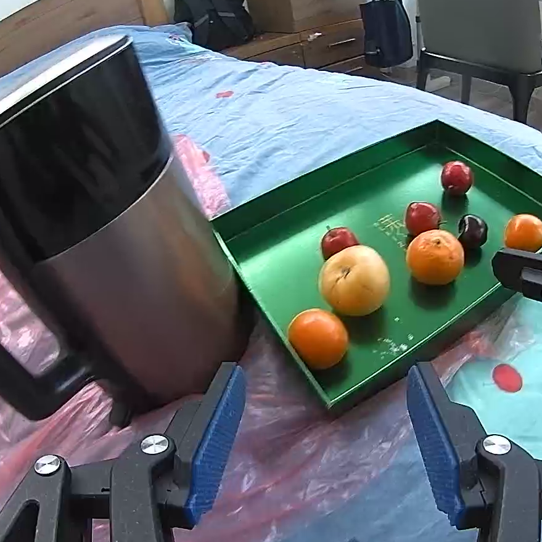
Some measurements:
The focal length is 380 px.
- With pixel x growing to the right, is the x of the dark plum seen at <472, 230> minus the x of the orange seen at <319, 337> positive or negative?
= positive
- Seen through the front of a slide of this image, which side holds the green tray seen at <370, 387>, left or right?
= right
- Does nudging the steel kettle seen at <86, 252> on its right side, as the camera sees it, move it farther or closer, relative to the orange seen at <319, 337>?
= farther
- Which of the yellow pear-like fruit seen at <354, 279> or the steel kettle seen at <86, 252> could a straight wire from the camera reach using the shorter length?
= the steel kettle
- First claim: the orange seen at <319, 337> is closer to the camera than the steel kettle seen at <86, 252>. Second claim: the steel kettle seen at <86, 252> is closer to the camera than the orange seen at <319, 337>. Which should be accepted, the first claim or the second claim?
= the second claim
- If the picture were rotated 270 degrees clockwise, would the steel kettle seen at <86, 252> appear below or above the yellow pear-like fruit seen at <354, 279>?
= below
